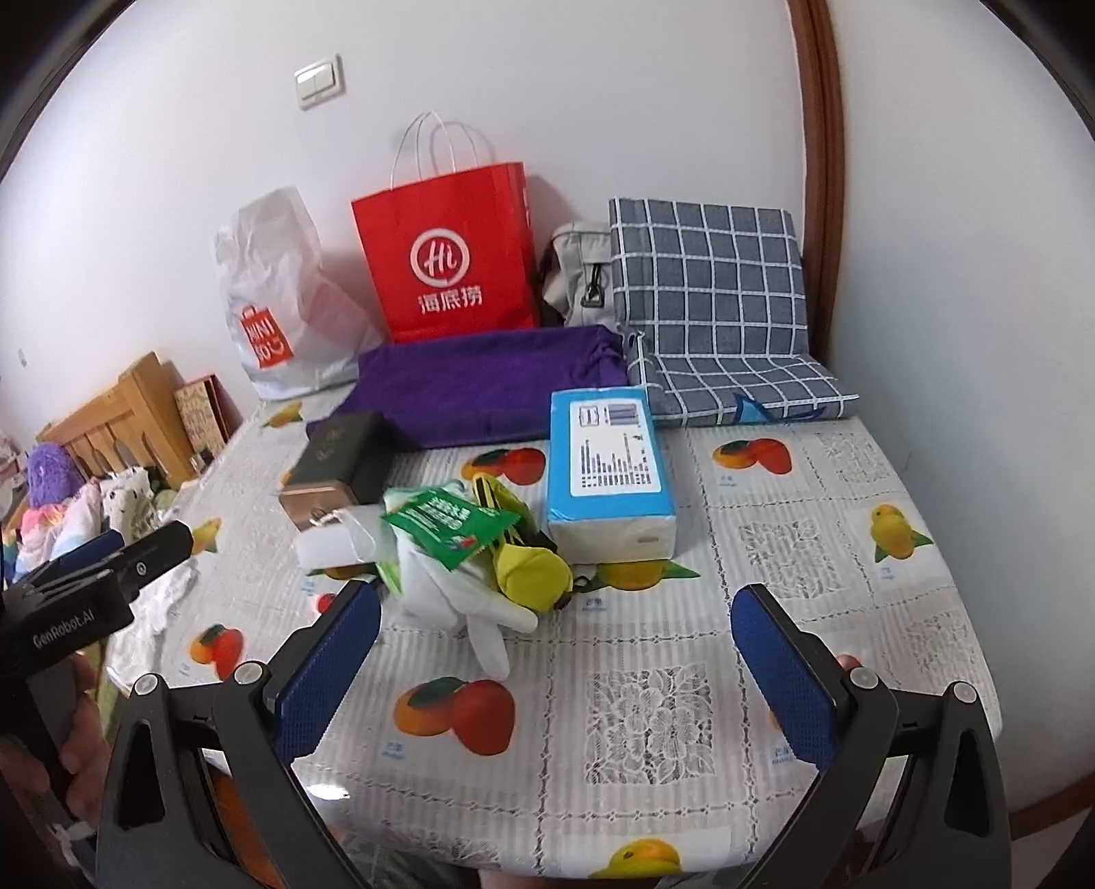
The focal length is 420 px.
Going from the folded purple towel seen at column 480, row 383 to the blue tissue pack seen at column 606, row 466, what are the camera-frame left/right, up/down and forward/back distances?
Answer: Right 135 millimeters, down 105 millimeters and back 218 millimeters.
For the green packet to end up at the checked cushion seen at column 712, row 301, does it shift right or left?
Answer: Right.
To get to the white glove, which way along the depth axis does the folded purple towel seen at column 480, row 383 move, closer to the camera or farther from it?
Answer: Closer.
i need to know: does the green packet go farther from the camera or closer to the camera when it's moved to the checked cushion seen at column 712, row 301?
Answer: Farther.
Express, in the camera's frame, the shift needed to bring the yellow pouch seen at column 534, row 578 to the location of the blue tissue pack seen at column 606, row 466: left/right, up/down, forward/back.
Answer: Right 50 millimeters, up 69 millimeters and forward 59 millimeters.
